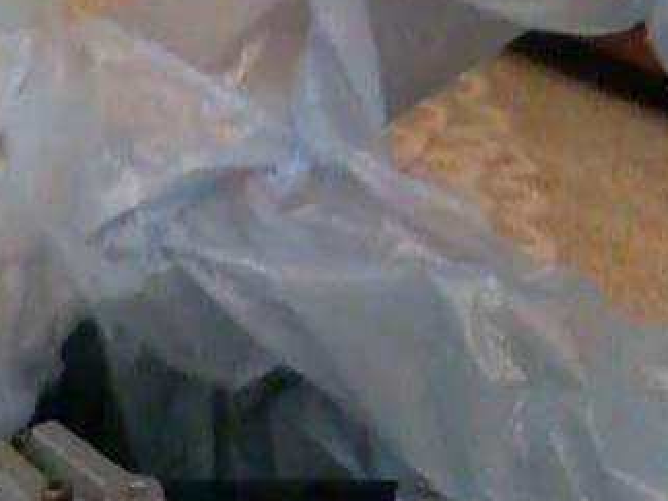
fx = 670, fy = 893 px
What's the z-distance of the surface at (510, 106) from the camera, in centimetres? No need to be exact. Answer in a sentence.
The surface at (510, 106) is at a depth of 76 centimetres.
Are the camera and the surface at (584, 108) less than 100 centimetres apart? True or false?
true
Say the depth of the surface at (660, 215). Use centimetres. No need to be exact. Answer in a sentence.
The surface at (660, 215) lies at roughly 73 centimetres from the camera.
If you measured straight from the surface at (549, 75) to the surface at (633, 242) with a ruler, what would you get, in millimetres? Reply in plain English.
Straight-line distance, the surface at (549, 75) to the surface at (633, 242): 183 millimetres.
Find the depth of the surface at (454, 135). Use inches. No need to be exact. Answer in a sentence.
Relative to the camera, the surface at (454, 135) sits at a depth of 28 inches.
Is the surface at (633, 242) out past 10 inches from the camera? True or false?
true
